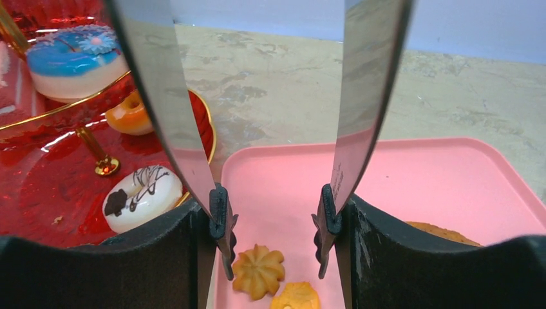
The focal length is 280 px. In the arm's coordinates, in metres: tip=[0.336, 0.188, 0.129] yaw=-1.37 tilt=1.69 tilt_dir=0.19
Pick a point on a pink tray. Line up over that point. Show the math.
Pink tray: pixel (444, 183)
Where the gripper would land: (280, 273)
Error right in the picture: about 0.174 m
Error up in the picture: about 0.094 m
Picture right, in the arm's axes = (cos(yaw), sin(yaw)) = (cos(-1.37), sin(-1.37)) = (0.199, -0.980)
Picture up, in the arm's axes = (-sin(yaw), cos(yaw)) = (0.980, 0.199)
Move = error right * picture right + error up * picture up = 0.174 * (0.199, -0.980) + 0.094 * (0.980, 0.199) = (0.127, -0.152) m
New position = tip + move = (0.336, 0.188) + (0.127, -0.152) = (0.463, 0.036) m
Distance to move = sqrt(0.127^2 + (-0.152)^2) = 0.198 m
Lined up already (within 0.02 m)? 0.198 >= 0.02, so no
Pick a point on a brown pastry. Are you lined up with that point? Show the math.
Brown pastry: pixel (258, 270)
Where the gripper would land: (280, 273)
Error right in the picture: about -0.017 m
Error up in the picture: about 0.003 m
Picture right, in the arm's axes = (cos(yaw), sin(yaw)) = (cos(-1.37), sin(-1.37)) = (0.199, -0.980)
Picture up, in the arm's axes = (-sin(yaw), cos(yaw)) = (0.980, 0.199)
Move = error right * picture right + error up * picture up = -0.017 * (0.199, -0.980) + 0.003 * (0.980, 0.199) = (0.000, 0.017) m
New position = tip + move = (0.336, 0.188) + (0.000, 0.017) = (0.336, 0.205) m
Distance to move = sqrt(0.000^2 + 0.017^2) = 0.017 m
Lined up (within 0.02 m)? 0.017 < 0.02, so yes
